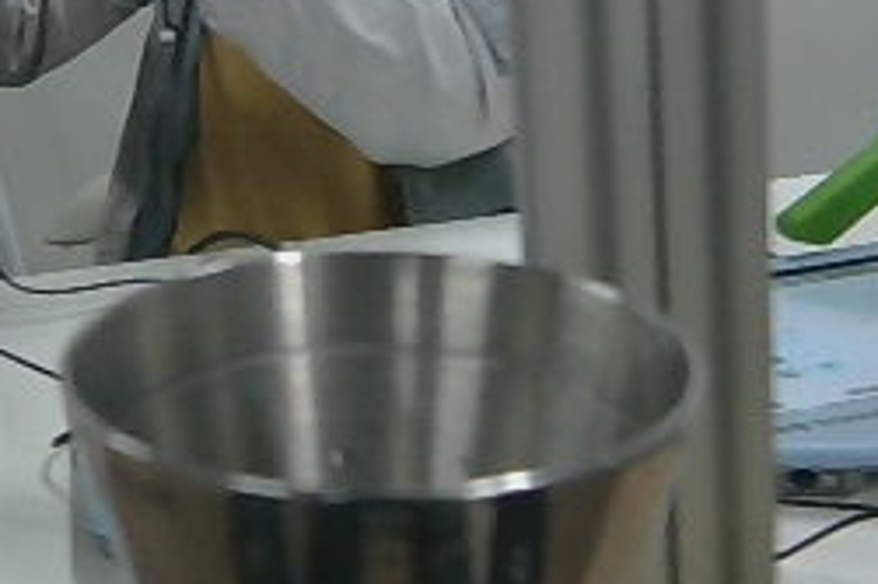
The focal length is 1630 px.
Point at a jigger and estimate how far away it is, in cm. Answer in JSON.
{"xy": [281, 410], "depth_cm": 17.3}
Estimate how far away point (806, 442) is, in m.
0.799
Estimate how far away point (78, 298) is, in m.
1.116
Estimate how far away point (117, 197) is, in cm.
147.2
